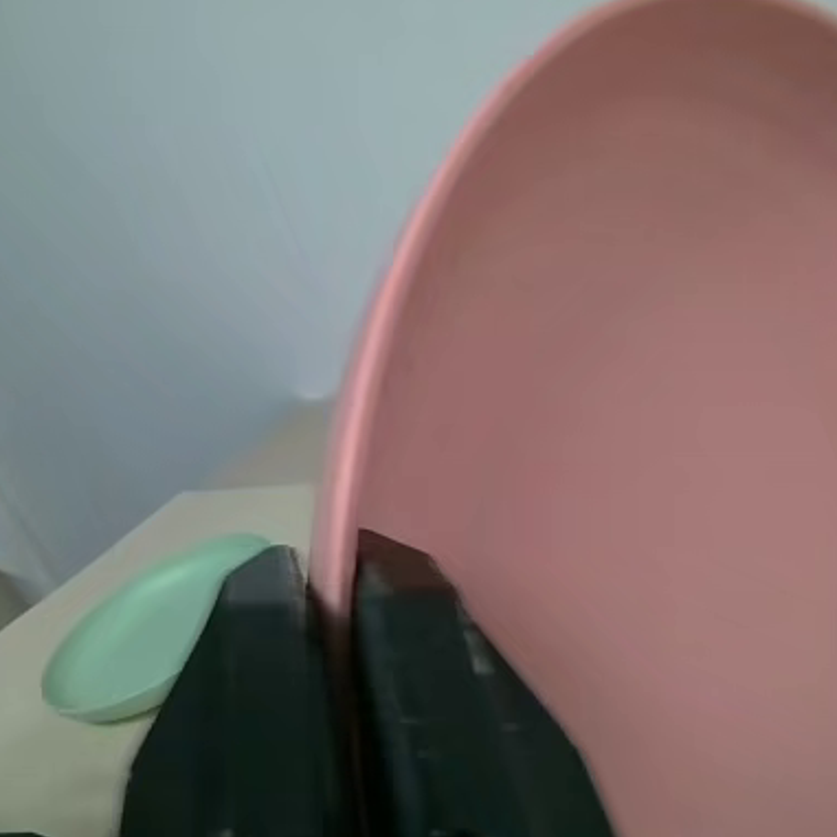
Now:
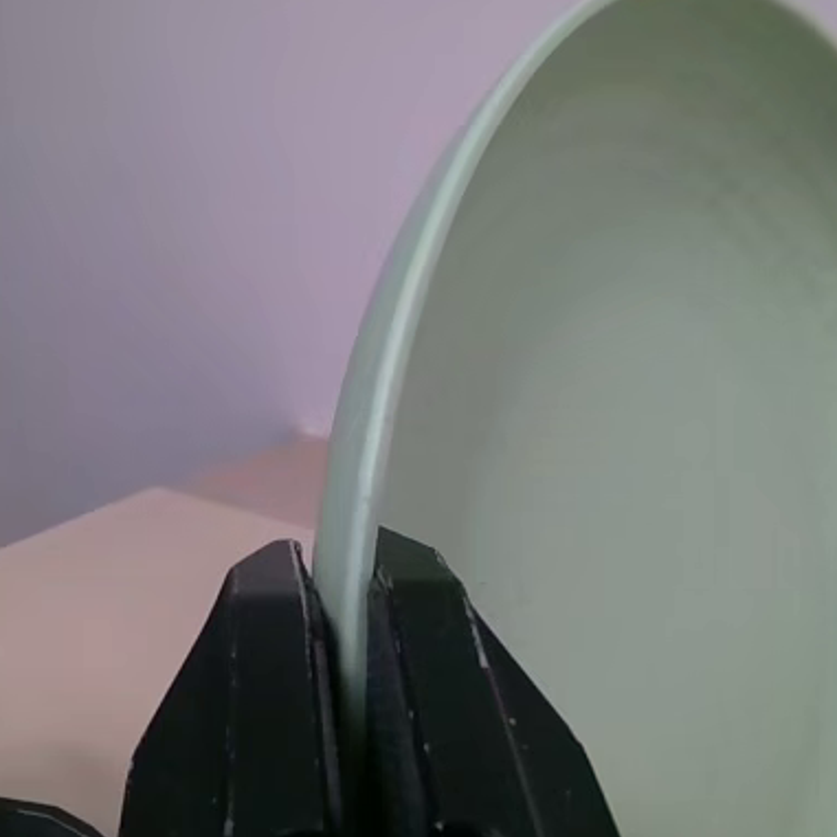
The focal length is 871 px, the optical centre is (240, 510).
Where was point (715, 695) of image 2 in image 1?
hidden
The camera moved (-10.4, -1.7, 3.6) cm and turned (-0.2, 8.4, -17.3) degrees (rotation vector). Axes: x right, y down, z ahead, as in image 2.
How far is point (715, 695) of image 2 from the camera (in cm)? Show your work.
In image 1: hidden, so can't triangulate
Estimated depth ~ 15.6 cm
